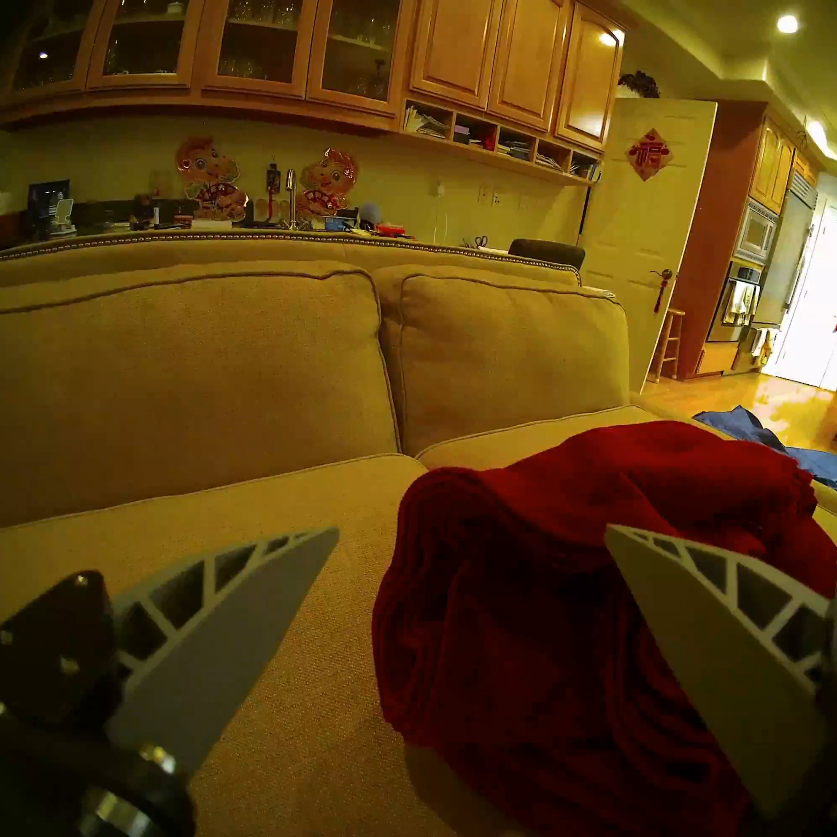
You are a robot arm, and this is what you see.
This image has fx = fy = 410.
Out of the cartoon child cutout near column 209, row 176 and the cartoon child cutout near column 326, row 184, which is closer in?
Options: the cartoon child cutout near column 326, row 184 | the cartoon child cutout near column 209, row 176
the cartoon child cutout near column 209, row 176

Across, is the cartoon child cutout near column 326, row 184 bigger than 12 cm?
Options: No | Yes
Yes

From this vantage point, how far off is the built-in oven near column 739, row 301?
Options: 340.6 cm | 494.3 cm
340.6 cm

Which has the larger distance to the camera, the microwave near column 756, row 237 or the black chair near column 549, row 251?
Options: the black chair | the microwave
the microwave

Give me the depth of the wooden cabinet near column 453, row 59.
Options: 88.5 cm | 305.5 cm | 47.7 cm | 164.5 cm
164.5 cm

